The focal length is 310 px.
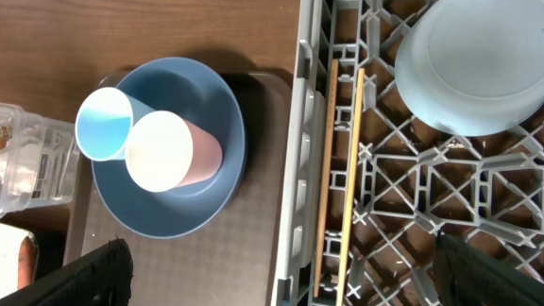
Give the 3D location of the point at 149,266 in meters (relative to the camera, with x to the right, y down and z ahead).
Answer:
(-0.154, 0.144, 0.388)

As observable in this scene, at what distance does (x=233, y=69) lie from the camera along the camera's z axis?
1.243 ft

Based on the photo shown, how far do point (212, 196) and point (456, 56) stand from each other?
0.898 feet

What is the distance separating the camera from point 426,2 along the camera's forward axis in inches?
11.96

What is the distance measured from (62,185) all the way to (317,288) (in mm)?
358

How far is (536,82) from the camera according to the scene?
198 mm

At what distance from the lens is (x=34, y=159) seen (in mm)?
374

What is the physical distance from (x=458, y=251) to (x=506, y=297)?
0.056ft

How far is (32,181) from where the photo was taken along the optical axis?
0.376 meters

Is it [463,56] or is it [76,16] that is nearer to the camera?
[463,56]

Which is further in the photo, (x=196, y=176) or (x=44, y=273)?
(x=44, y=273)

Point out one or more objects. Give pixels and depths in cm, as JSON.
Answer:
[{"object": "pale blue bowl", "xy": [486, 53], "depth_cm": 20.9}]

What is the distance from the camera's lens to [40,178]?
1.258ft

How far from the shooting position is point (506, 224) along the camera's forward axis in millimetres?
254

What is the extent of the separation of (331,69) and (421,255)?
0.204 meters

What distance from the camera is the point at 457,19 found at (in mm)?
215

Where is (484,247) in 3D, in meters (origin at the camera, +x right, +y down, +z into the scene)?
(0.194, 0.087, 0.276)

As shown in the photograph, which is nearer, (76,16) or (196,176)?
(196,176)
